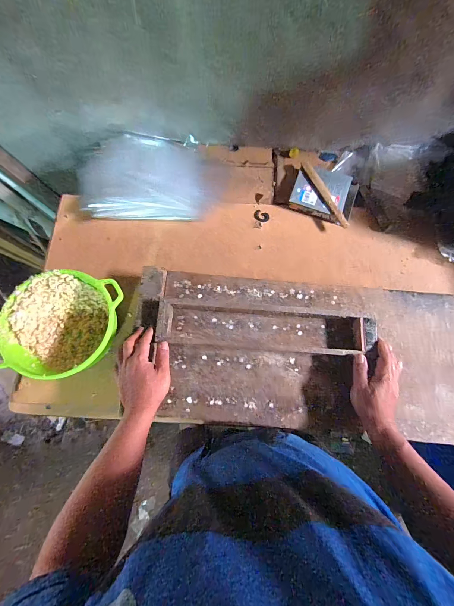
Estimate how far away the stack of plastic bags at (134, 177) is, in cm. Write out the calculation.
Edge pixels: (78, 177), (203, 177)
True span ≈ 31.8 cm
Span in pixels = 203 - 78 = 125 px
Focal length ≈ 270 px
Distance = focal length * true span / span in pixels = 270 * 31.8 / 125 = 68.7 cm
